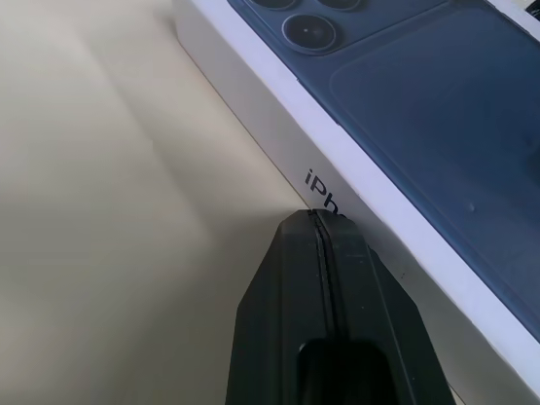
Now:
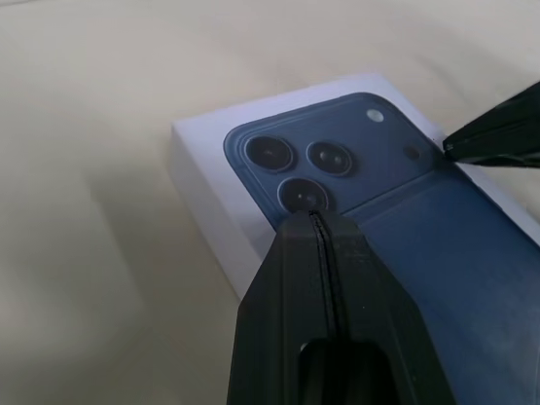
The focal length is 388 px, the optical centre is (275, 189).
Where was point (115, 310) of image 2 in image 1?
[145, 155]
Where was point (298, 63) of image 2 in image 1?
out of view
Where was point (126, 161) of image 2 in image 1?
[145, 32]
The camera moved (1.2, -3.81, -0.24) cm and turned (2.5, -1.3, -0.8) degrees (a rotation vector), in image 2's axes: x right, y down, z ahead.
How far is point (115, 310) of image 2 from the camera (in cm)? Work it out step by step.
In image 1: (145, 155)
Lens distortion: small
With the camera's turn undone = (145, 155) rotated by (-2.5, 1.3, 0.8) degrees = (155, 170)
Parallax in y = 170 - 310 = -140 px
Pixels from centre = 170 - 189 = -19 px
Depth = (focal length · move down - pixels from centre · move ahead) / parallax = (388 · (-3.81) - (-19) · (-0.24)) / (-140) = (-1478.28 - 4.56) / (-140) = -1482.84 / (-140) = 10.6 cm
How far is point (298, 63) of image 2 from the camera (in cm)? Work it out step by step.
In image 1: out of view, so can't triangulate
Depth ≈ 20.3 cm
